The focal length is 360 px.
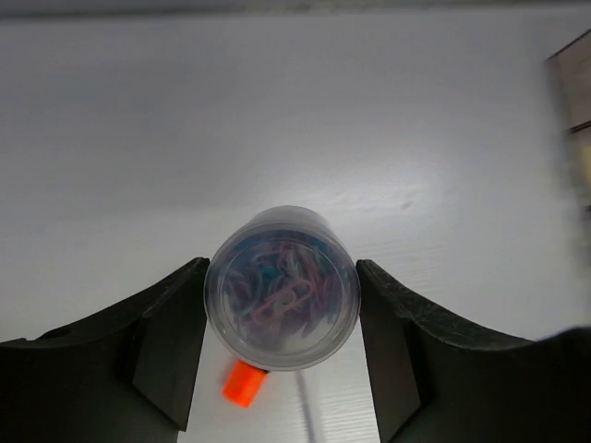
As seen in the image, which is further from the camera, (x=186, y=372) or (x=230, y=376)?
(x=230, y=376)

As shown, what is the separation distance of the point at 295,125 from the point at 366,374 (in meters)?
0.23

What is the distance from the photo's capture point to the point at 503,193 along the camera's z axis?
0.34 m

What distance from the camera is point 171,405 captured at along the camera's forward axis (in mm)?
102

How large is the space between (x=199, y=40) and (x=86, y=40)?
96 mm

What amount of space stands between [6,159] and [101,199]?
83mm

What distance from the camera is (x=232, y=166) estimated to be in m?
0.32

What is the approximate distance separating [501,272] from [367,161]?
6.45 inches

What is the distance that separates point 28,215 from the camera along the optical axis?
29.4cm

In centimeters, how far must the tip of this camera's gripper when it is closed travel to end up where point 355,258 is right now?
18.2

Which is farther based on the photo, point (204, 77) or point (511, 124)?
point (511, 124)

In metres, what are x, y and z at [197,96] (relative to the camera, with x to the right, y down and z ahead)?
(-0.089, -0.115, 0.318)

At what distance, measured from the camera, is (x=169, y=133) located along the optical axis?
1.026 feet

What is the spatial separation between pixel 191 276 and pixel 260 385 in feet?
0.70

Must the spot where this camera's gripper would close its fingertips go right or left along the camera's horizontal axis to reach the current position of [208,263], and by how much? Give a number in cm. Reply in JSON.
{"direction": "left", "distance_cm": 2.9}

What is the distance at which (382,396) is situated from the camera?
0.350 feet

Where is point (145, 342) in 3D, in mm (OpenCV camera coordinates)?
(-36, 28, 86)

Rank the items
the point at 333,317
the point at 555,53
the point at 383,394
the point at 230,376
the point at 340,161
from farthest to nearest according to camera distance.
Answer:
the point at 555,53
the point at 340,161
the point at 230,376
the point at 333,317
the point at 383,394

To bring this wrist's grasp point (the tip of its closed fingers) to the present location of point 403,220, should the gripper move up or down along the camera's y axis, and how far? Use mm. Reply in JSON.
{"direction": "up", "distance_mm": 22}

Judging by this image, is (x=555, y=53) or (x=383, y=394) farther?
(x=555, y=53)

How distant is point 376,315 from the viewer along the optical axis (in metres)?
0.11

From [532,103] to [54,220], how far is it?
1.489ft

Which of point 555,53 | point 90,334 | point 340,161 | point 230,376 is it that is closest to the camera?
point 90,334

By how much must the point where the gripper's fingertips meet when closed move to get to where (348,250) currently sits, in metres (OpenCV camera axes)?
(0.051, 0.005, 0.173)

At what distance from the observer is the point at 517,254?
1.116 ft

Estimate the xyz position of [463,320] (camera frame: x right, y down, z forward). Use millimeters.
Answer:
(39, 22, 84)

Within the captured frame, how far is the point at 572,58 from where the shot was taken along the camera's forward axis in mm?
333
